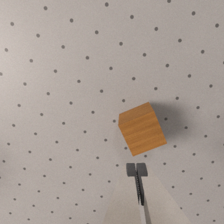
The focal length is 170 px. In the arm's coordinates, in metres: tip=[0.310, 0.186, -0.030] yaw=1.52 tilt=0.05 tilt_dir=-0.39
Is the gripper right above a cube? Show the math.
Cube: at (141, 129)
Going straight down, the gripper lands at: (132, 140)
Offset right in the picture ≈ 0.008 m
Offset up in the picture ≈ 0.011 m
Picture right, in the arm's axes = (cos(yaw), sin(yaw)) = (cos(1.52), sin(1.52)) = (0.051, 0.999)
Picture up, in the arm's axes = (-sin(yaw), cos(yaw)) = (-0.999, 0.051)
Move = offset right × picture right + offset up × picture up = 0.008 × (0.051, 0.999) + 0.011 × (-0.999, 0.051) = (-0.011, 0.009) m
New position = tip + move = (0.310, 0.186) + (-0.011, 0.009) = (0.299, 0.195) m
Length of the move = √((-0.011)² + 0.009²) = 0.014 m
Lined up (within 0.02 m)? 0.014 < 0.02, so yes
